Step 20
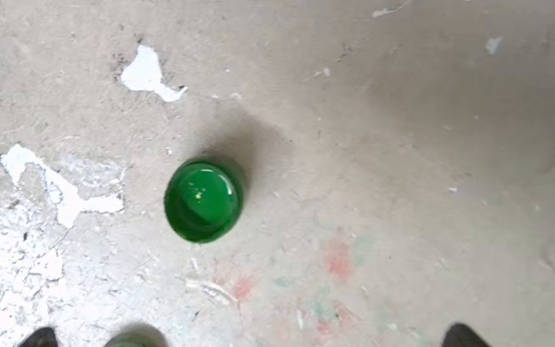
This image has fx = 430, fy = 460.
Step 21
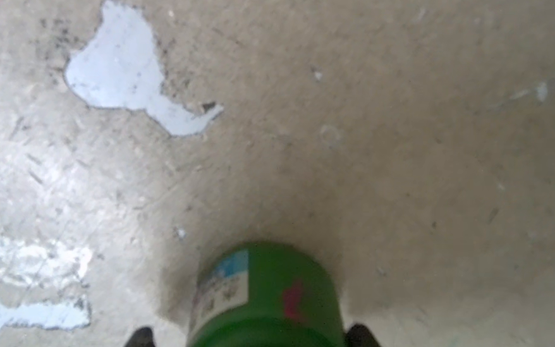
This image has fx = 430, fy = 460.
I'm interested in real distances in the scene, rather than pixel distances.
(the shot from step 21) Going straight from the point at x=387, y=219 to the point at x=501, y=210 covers 1.0 inches.
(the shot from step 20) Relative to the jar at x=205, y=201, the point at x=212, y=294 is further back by 1.4 inches.
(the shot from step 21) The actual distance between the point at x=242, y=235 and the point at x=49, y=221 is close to 1.7 inches.
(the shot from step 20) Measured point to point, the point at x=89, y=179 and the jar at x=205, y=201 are 2.6 inches apart.
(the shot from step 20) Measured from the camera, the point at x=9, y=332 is 8.2 inches away.
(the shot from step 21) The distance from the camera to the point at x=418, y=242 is 4.1 inches.
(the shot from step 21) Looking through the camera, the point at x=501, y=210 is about 4.0 inches away.
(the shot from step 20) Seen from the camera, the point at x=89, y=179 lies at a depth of 7.9 inches.
